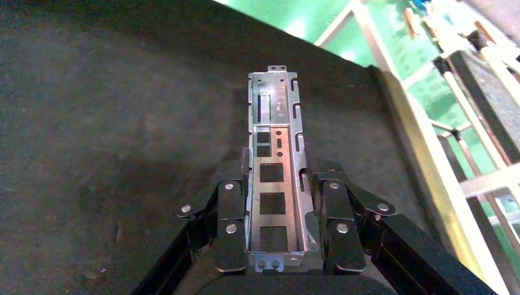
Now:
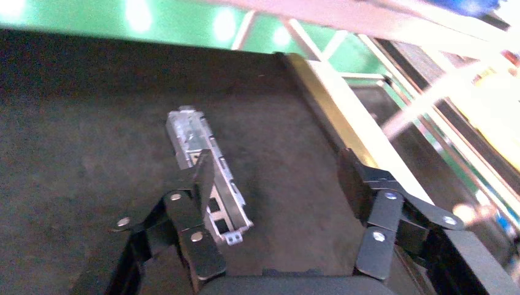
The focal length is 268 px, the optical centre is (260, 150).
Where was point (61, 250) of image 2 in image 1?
[89, 218]
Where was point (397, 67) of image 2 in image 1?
[479, 123]
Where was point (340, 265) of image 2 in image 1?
out of view
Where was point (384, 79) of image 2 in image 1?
[451, 131]
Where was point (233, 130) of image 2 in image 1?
[313, 137]
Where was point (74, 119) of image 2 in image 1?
[149, 68]
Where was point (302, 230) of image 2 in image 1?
hidden
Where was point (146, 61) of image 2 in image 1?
[239, 32]
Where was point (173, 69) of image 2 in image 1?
[263, 49]
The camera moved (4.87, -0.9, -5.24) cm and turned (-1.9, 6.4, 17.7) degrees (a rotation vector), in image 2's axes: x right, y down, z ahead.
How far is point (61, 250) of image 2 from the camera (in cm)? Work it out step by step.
Match in image 1: (89, 218)
Lens distortion: small
Without the rotation = (89, 218) rotated by (1.9, -6.4, -17.7) degrees = (77, 270)
Shift in y = 270 - 250 = 20 px
Pixels from centre = 270 - 150 = 120 px
Depth = (focal length * move down - pixels from centre * move ahead) / shift = (268 * (-0.9) - 120 * (-5.24)) / 20 = (-241.2 - (-628.8)) / 20 = 387.6 / 20 = 19.4 cm
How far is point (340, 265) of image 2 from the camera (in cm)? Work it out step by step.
Match in image 1: out of view, so can't triangulate
Estimated depth ~ 28.1 cm
